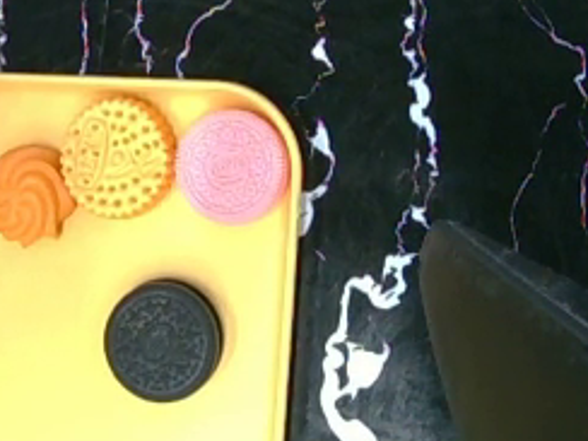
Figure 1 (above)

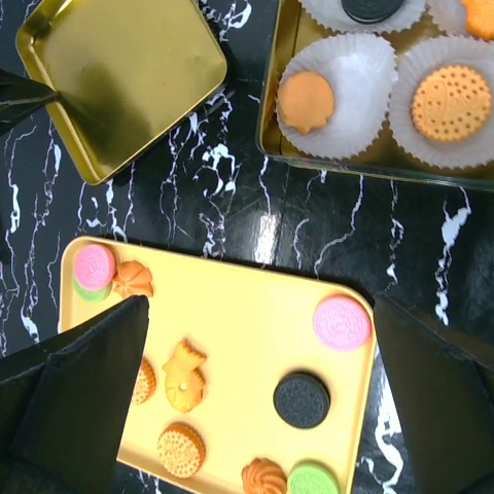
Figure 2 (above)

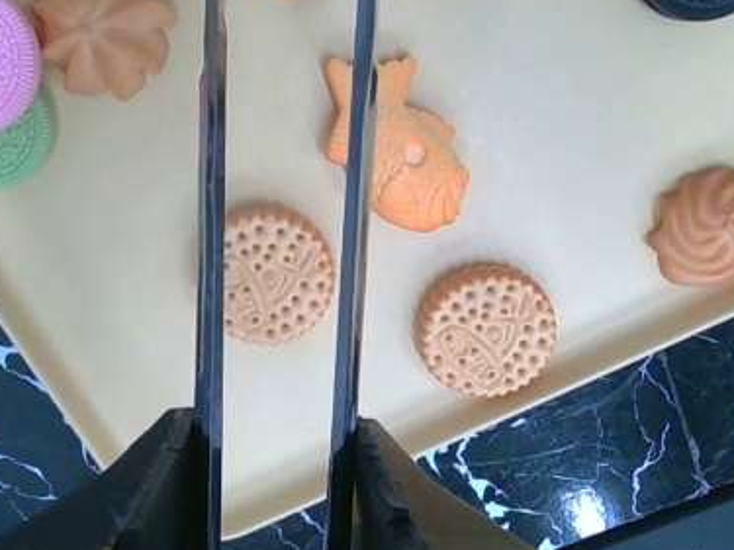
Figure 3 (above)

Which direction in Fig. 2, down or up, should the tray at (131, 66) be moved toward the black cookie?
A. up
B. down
B. down

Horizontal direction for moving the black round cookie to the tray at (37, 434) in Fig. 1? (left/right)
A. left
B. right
A. left

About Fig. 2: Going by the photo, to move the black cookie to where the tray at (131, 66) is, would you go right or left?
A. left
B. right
A. left

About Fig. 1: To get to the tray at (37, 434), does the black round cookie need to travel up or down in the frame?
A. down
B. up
A. down

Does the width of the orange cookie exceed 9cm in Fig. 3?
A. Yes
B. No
B. No

